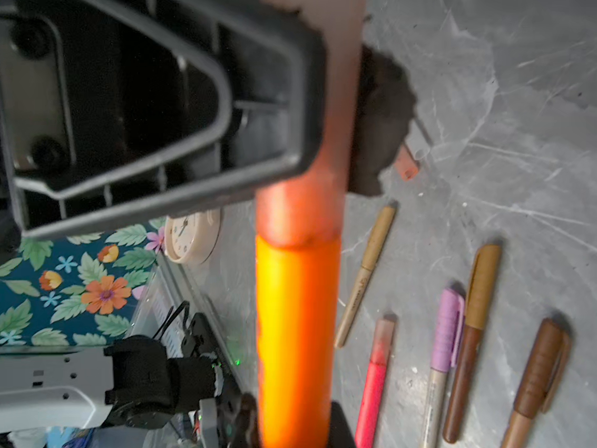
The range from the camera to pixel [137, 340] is 416 mm.
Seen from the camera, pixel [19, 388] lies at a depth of 320 mm.
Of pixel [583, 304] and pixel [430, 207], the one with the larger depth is pixel [430, 207].
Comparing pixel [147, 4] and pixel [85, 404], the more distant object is pixel [85, 404].
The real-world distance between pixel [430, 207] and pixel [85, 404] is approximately 373 mm.
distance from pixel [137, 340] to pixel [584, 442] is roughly 409 mm
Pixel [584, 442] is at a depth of 215 mm.
